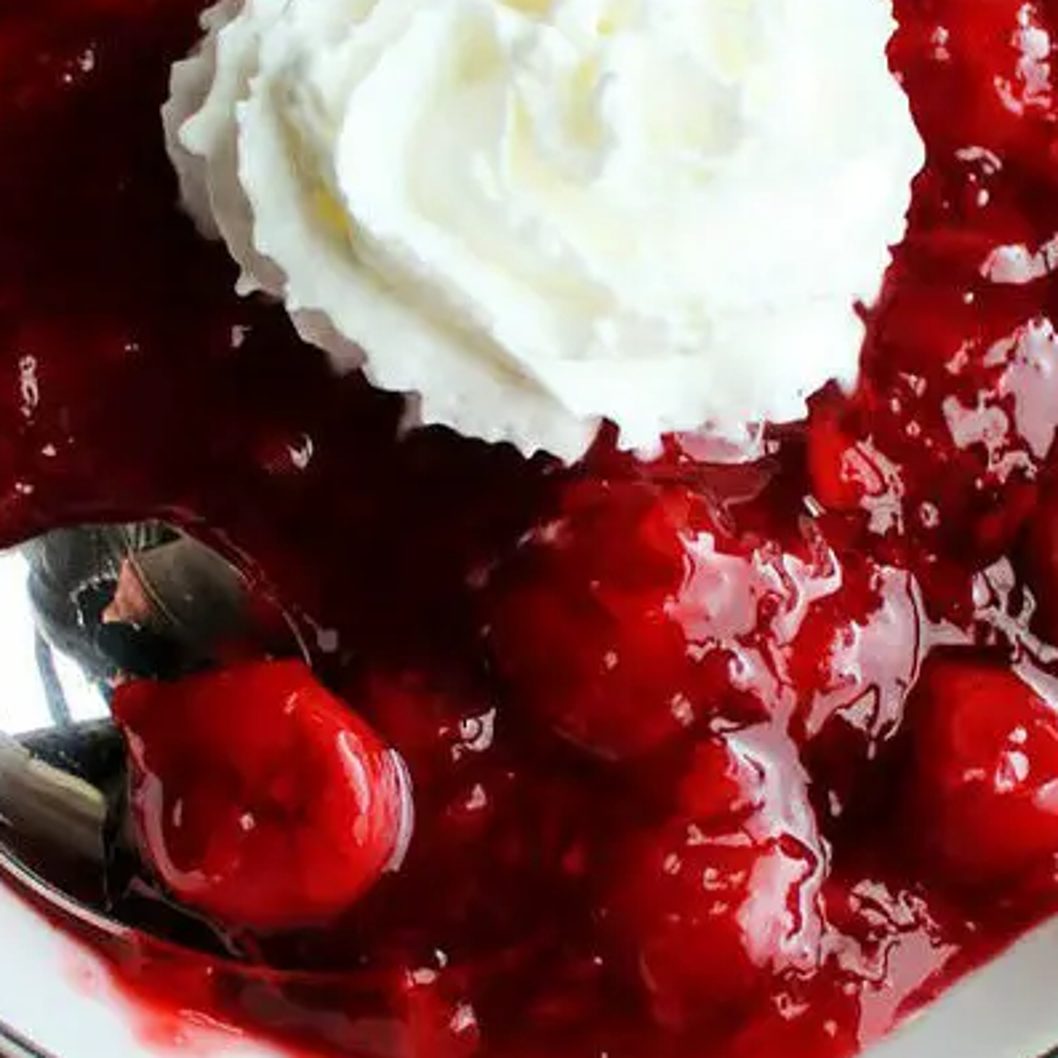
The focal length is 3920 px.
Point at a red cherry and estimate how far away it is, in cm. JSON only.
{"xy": [259, 792], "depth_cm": 29.8}
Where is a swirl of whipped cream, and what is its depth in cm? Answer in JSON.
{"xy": [552, 134], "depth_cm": 30.7}
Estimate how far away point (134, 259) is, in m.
0.318
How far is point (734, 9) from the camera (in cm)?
31.3
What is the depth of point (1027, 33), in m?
0.322
